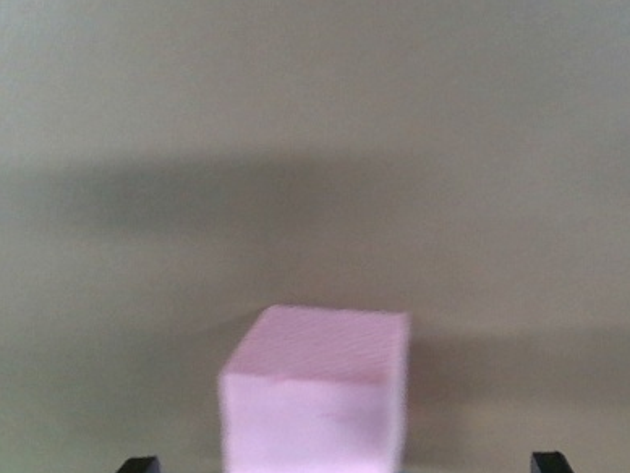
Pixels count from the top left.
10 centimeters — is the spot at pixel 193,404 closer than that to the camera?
No

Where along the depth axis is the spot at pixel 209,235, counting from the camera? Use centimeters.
26.9

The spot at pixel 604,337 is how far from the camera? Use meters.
0.244

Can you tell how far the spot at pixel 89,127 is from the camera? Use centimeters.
26.8

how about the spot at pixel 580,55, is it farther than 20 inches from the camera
No

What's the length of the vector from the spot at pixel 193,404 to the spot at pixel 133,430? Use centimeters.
3.6

